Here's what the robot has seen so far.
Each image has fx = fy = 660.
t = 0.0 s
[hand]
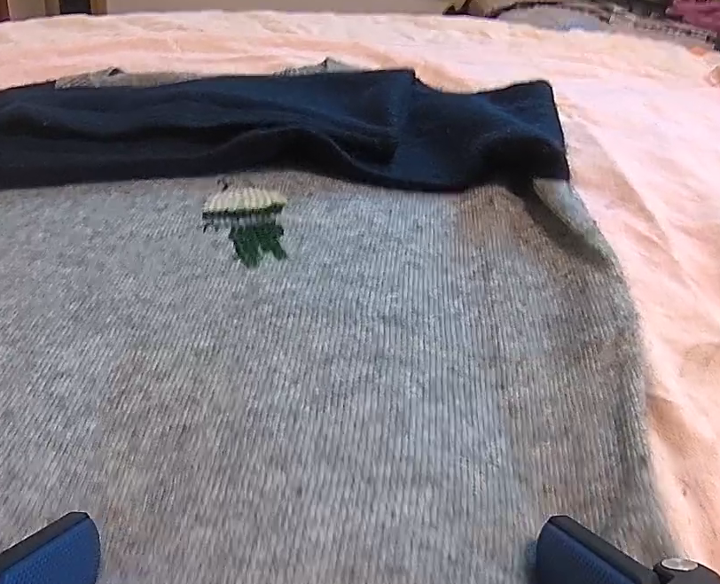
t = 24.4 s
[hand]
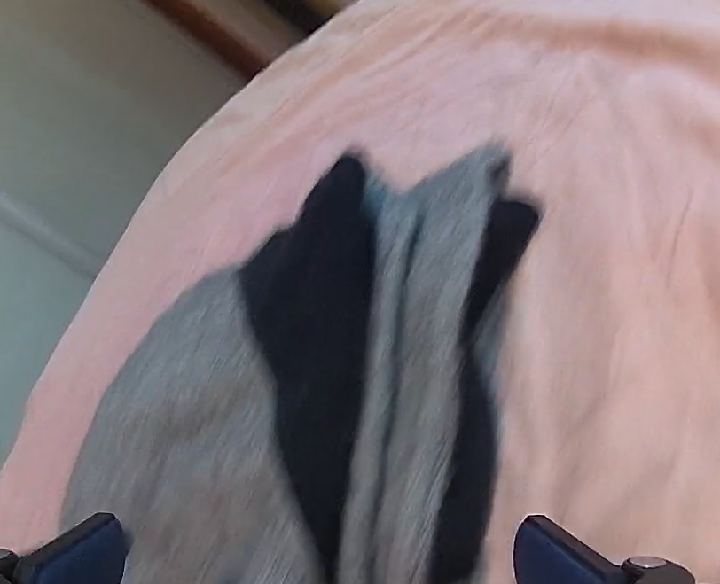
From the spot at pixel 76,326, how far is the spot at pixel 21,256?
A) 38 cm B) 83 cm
A) 38 cm
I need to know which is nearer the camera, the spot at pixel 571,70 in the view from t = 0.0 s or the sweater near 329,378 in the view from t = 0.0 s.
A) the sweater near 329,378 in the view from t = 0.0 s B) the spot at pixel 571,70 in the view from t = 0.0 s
A) the sweater near 329,378 in the view from t = 0.0 s
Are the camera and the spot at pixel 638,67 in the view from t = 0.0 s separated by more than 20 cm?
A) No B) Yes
B) Yes
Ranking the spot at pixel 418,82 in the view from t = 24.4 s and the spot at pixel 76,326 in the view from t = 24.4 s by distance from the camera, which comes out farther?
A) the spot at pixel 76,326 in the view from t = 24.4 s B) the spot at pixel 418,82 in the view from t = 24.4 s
A) the spot at pixel 76,326 in the view from t = 24.4 s
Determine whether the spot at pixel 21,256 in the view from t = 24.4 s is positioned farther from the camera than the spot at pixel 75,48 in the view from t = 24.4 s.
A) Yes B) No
B) No
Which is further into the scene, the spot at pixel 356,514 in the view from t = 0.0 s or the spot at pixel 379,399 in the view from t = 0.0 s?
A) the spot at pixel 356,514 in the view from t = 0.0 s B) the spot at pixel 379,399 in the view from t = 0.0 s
B) the spot at pixel 379,399 in the view from t = 0.0 s
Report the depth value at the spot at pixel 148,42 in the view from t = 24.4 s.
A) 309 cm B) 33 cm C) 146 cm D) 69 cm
C) 146 cm
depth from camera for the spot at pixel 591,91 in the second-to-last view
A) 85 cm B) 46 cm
B) 46 cm
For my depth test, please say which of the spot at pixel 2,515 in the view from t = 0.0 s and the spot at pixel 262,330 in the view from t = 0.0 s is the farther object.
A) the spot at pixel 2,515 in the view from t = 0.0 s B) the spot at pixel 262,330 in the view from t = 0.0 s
B) the spot at pixel 262,330 in the view from t = 0.0 s
